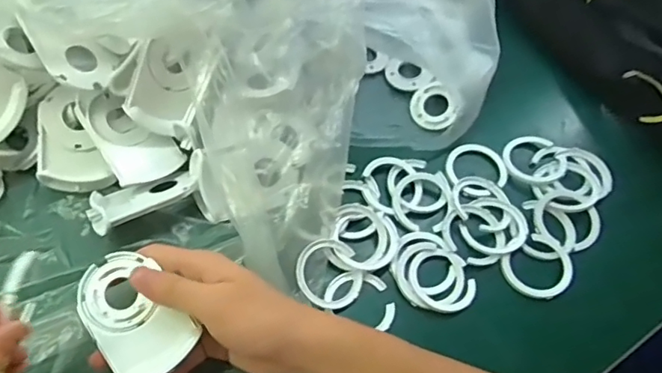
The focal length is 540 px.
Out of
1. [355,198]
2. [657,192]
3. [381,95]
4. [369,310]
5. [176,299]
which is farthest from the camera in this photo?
[657,192]

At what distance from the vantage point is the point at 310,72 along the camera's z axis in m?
0.436

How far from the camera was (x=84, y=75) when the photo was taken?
386mm

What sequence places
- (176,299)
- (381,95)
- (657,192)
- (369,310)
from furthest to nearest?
(657,192)
(381,95)
(369,310)
(176,299)

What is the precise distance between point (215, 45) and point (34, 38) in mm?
129

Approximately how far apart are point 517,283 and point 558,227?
6.5cm

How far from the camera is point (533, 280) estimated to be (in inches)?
16.81

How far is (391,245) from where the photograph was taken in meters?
0.416

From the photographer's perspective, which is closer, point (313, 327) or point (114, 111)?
point (313, 327)

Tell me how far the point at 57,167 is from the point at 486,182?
1.143 feet

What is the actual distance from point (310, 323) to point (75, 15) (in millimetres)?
238

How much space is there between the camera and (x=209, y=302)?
1.007ft

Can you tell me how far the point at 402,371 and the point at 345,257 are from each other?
0.109m

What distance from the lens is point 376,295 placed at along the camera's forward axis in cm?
40.4

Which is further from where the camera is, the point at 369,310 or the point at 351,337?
the point at 369,310

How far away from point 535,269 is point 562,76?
0.231 metres

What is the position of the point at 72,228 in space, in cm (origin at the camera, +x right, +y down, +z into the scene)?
(-20.1, 3.3, 39.9)

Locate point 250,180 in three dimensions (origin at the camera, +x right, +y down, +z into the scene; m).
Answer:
(-0.058, -0.004, 0.384)

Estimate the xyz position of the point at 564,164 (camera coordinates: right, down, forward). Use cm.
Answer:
(19.5, -1.8, 47.3)

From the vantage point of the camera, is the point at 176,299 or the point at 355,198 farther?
the point at 355,198

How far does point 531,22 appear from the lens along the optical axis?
564 millimetres

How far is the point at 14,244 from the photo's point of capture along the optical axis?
1.276 feet

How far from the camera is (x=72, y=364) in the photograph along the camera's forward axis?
34.5 cm
